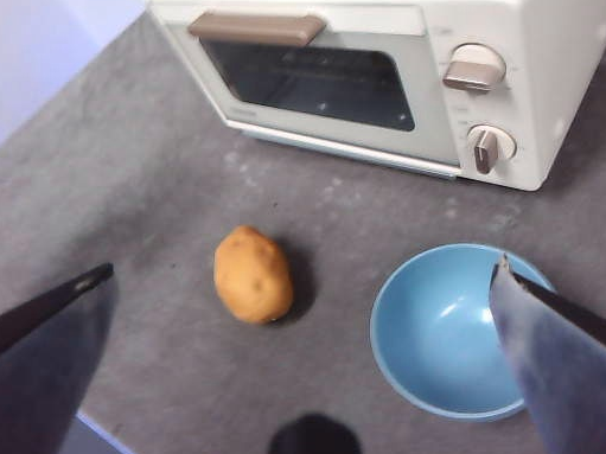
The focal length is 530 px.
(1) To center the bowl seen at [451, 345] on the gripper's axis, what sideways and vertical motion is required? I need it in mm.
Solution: right by 106 millimeters, down by 184 millimeters
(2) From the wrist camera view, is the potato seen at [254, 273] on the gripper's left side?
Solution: yes
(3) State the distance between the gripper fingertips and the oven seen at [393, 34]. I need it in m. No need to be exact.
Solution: roughly 0.28 meters
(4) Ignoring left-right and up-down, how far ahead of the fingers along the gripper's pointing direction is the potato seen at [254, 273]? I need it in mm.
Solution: roughly 261 millimeters
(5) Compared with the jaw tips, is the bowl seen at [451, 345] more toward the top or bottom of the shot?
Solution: bottom
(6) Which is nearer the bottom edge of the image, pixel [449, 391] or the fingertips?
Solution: pixel [449, 391]
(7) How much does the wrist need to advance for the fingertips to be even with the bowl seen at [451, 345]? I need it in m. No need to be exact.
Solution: roughly 0.20 meters
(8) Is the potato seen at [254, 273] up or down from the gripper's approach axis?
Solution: down
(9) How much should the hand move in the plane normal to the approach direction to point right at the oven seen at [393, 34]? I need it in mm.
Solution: right by 61 millimeters, up by 28 millimeters
